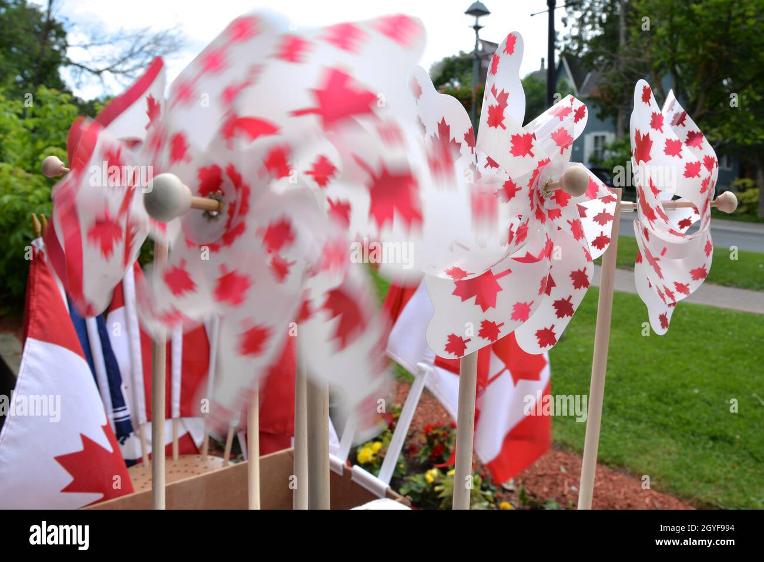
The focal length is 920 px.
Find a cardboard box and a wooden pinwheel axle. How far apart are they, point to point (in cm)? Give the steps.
Cardboard box: at (236, 490), depth ≈ 81.7 cm
Wooden pinwheel axle: at (719, 203), depth ≈ 67.9 cm
Gap in the image plane ≈ 45.1 cm
Depth gap = 81.7 - 67.9 = 13.8 cm
Distance = √(gap in the image plane² + depth gap²) = √(45.1² + 13.8²) = 47.2 cm
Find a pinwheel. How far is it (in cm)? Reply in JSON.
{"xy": [502, 224], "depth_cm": 54.5}
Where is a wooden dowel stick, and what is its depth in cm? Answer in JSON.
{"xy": [599, 361], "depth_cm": 64.3}
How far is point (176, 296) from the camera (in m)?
0.52
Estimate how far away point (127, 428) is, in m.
0.99
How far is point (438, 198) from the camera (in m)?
0.49
